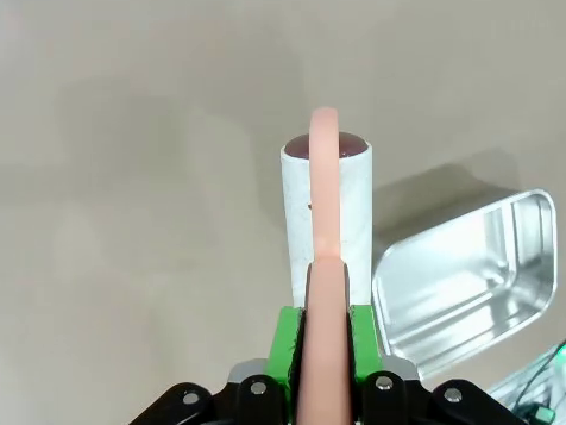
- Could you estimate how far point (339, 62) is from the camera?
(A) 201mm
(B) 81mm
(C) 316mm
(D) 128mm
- C
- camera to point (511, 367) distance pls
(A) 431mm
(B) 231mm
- A
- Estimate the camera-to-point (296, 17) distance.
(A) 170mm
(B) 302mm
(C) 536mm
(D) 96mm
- B
